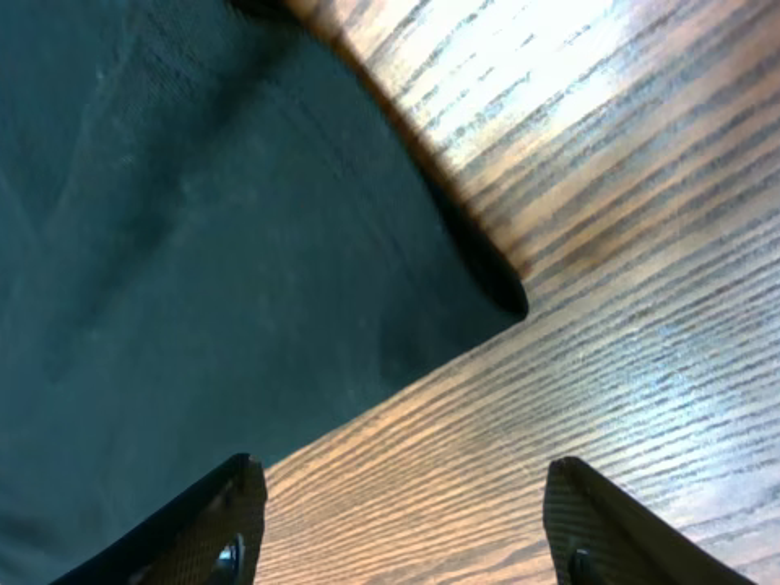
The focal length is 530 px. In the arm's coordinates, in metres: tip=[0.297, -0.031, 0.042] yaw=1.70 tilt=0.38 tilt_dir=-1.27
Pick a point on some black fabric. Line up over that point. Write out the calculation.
Black fabric: at (182, 278)
Spot straight below the gripper: (475, 340)
Gap right in the picture ≈ -0.097 m
Gap up in the picture ≈ -0.002 m
Picture right, in the arm's axes = (cos(yaw), sin(yaw)) = (cos(1.70), sin(1.70)) = (-0.129, 0.992)
Picture up, in the arm's axes = (-sin(yaw), cos(yaw)) = (-0.992, -0.129)
Move = gap right * picture right + gap up * picture up = -0.097 * (-0.129, 0.992) + (-0.002) * (-0.992, -0.129) = (0.014, -0.096) m
Target = tip + move = (0.297, -0.031) + (0.014, -0.096) = (0.311, -0.127) m
Distance to move = sqrt(0.014^2 + (-0.096)^2) = 0.097 m
Lined up before the move (within 0.02 m)? 0.097 >= 0.02, so no
